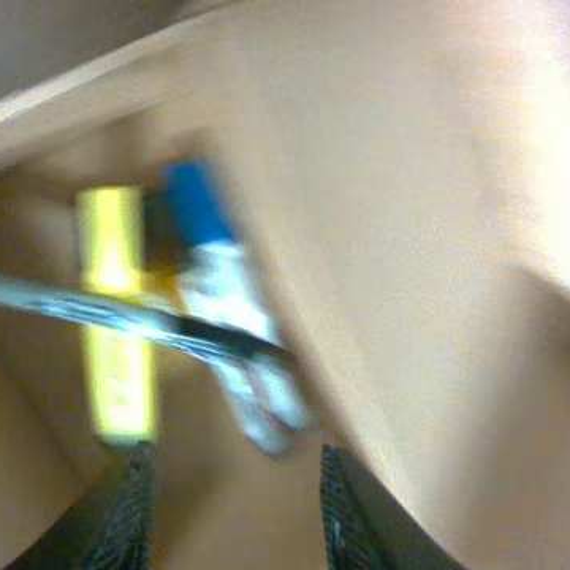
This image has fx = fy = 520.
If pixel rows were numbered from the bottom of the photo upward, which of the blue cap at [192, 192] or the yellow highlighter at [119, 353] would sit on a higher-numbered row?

the blue cap

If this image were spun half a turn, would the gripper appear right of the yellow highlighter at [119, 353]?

no

